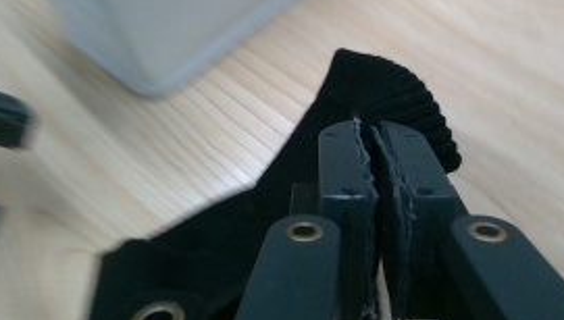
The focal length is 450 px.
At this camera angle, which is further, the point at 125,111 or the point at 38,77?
the point at 38,77

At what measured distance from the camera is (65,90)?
261mm

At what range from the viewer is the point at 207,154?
0.216 metres

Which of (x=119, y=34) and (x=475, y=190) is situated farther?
(x=119, y=34)

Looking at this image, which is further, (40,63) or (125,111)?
(40,63)

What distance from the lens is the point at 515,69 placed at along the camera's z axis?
21.3 cm

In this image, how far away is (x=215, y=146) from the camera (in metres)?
0.218

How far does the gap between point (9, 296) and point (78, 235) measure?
0.031 metres

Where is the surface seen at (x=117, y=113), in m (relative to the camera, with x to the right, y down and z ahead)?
(-0.084, -0.025, 0.243)

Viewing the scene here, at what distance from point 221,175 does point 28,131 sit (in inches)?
3.10

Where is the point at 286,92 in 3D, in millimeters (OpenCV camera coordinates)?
(3, -35, 232)

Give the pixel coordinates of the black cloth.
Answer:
(386, 94)

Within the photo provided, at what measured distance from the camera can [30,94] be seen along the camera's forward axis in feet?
0.865

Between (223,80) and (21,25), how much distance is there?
0.160 meters

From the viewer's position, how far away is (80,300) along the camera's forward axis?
0.605 ft

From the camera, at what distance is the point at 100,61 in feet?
0.851

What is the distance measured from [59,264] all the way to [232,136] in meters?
0.089

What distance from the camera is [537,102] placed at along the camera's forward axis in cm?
19.9
